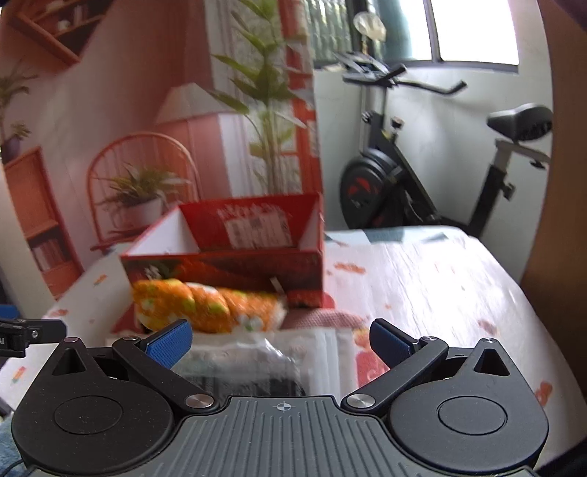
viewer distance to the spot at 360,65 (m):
0.945
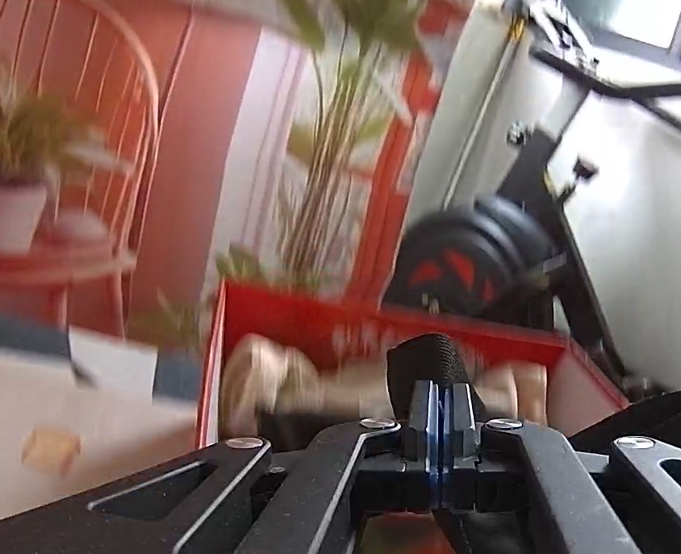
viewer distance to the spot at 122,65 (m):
0.701
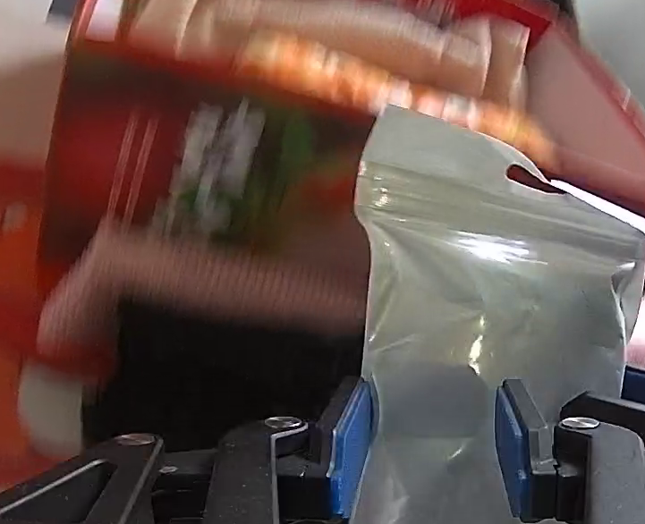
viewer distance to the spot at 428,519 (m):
0.153
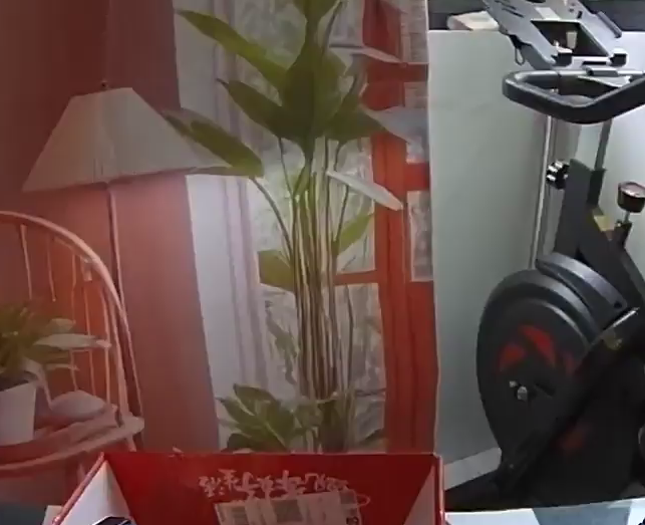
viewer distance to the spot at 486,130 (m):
1.598
